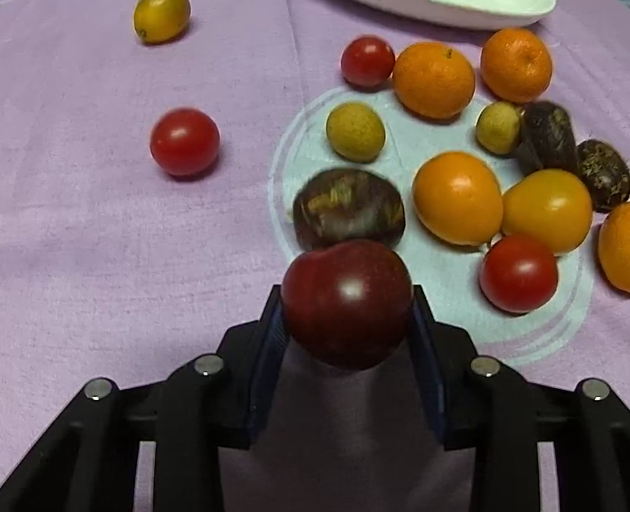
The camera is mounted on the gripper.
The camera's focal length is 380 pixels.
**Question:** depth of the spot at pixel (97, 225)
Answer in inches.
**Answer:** Approx. 5.7 inches

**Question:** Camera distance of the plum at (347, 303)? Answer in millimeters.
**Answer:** Approx. 96 millimeters

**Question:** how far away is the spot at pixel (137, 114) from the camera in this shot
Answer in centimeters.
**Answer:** Approx. 17.5 centimeters

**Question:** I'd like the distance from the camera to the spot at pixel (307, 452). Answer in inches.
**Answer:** Approx. 4.4 inches

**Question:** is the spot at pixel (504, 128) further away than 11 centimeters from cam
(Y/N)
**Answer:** Y

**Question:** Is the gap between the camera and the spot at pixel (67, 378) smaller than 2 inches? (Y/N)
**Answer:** N

